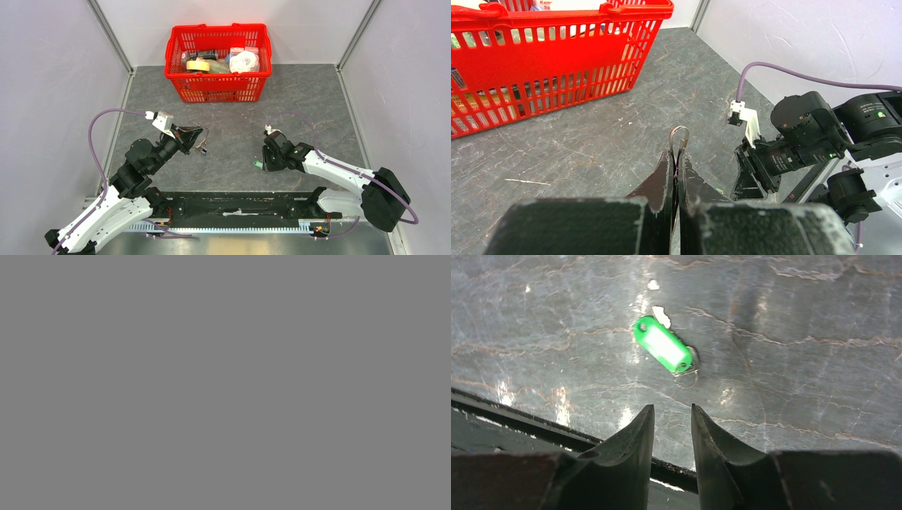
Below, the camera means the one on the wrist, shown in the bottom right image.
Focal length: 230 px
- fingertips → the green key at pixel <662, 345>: 4.6 centimeters
